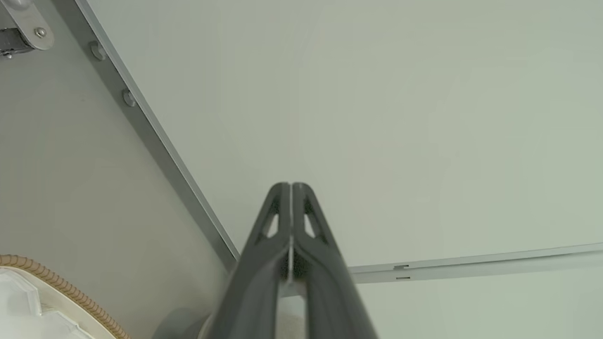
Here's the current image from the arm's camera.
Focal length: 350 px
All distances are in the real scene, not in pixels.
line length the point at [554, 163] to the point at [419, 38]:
356 millimeters
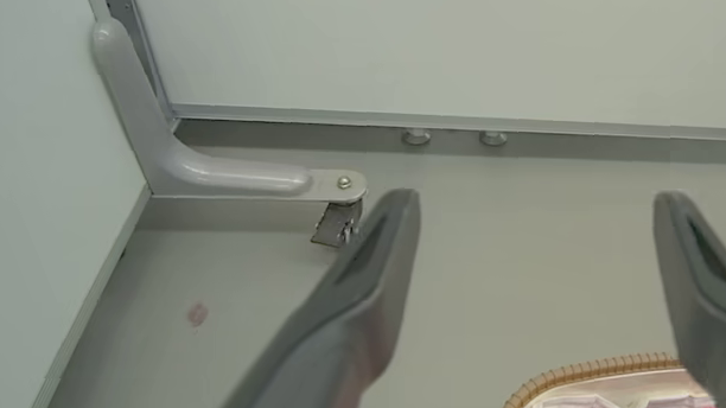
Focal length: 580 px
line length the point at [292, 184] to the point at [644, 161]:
475 millimeters
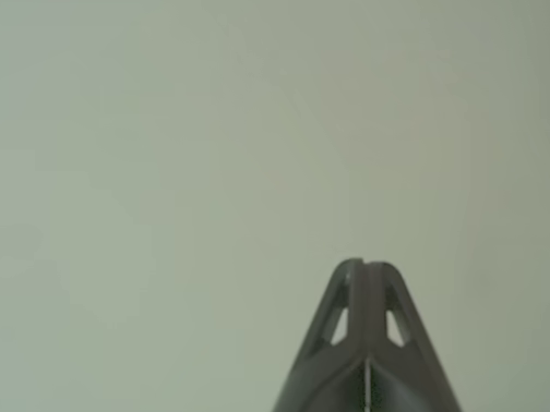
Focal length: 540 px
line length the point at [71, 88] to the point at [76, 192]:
127 millimeters
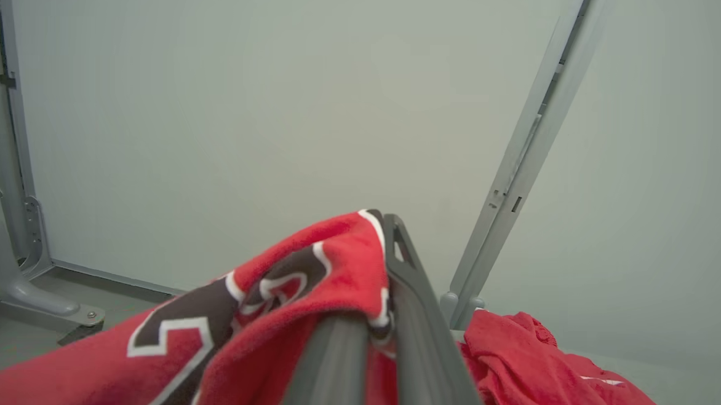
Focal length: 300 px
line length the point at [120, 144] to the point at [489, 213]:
762 millimeters
